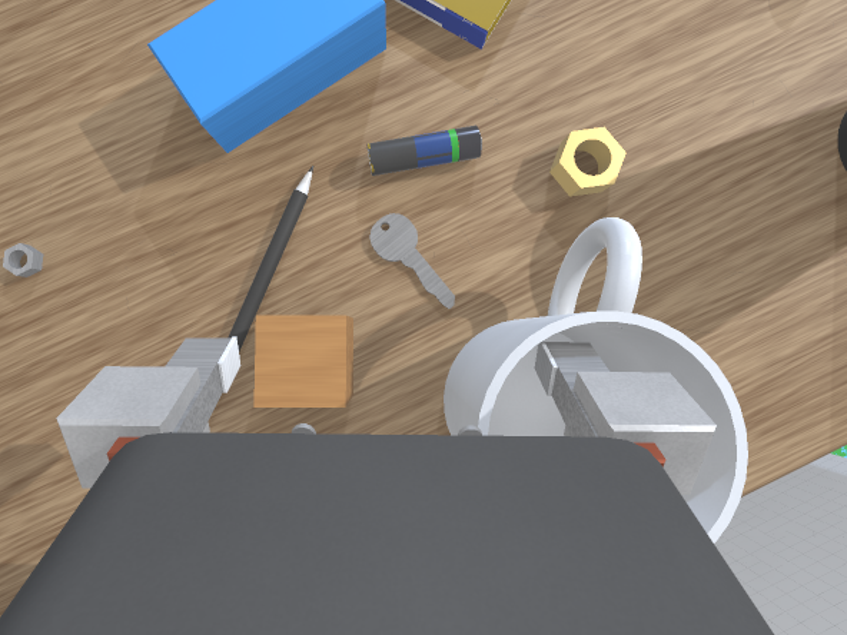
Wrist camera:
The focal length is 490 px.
Is the nut at x=16, y=256 inside 20 inches of the manipulator's finger tips? (yes/no) -> Yes.
Is the battery at x=425, y=150 inside 2 inches of the manipulator's finger tips? (yes/no) -> No.
Is the block at x=304, y=361 inside 3 inches of the manipulator's finger tips? (yes/no) -> Yes.
Is the pen inside 2 inches of the manipulator's finger tips? (yes/no) -> No.
Is the key inside 1.7 inches of the manipulator's finger tips? (yes/no) -> No.
Is the block at x=273, y=43 inside 2 inches of the manipulator's finger tips? (yes/no) -> No.
You're trying to reach the nut at x=601, y=153. Move left or right? -> Right!
